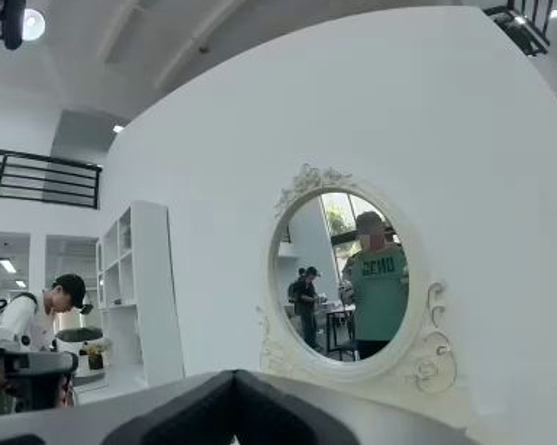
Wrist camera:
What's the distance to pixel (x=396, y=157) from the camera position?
Roughly 654 millimetres.

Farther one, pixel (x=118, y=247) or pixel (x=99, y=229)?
Pixel (x=99, y=229).

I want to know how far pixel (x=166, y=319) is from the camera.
Somewhere near 1087 millimetres.

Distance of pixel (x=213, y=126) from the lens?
Estimated at 1232 millimetres.

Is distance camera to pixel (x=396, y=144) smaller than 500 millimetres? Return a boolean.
False

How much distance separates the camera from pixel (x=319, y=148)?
Roughly 809 millimetres.

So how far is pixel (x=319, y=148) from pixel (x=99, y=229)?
They're about 3321 millimetres apart.

